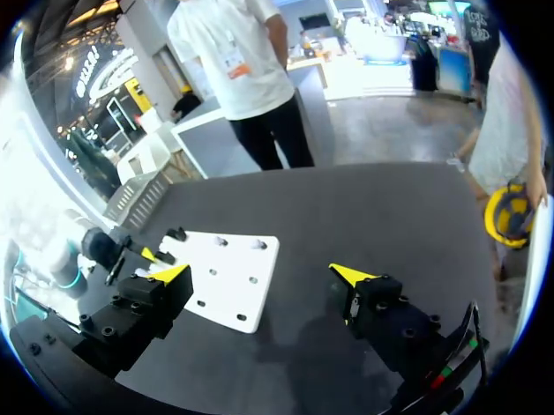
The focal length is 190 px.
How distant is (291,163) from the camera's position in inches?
39.59

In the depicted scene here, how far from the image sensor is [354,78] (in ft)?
7.32

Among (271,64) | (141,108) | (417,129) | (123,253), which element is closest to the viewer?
(123,253)

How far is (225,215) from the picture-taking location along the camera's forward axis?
0.39 m

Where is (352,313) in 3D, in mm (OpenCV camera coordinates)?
(38, 53, 77)

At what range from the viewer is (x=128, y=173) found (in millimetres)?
1457

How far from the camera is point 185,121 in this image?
129.9cm

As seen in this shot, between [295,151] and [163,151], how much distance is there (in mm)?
1703

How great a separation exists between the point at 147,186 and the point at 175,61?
322.9 cm

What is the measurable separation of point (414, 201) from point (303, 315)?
0.825ft

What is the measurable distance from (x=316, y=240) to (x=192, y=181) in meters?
0.44

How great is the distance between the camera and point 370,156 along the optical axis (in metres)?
1.36

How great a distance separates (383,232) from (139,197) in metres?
0.63

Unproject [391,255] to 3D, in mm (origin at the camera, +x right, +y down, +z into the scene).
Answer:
(161, 69, 222)

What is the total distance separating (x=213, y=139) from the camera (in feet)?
5.83

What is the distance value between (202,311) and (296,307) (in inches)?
6.14

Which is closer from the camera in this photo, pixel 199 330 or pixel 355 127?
pixel 199 330

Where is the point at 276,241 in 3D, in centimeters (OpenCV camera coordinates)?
(-0.1, 5.6, 30.2)

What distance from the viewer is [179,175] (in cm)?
219.3

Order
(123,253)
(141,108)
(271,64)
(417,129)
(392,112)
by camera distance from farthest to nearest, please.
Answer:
(141,108) > (392,112) > (417,129) > (271,64) > (123,253)

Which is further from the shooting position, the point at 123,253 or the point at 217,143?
the point at 217,143

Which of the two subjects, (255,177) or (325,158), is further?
(325,158)

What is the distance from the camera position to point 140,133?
3491mm
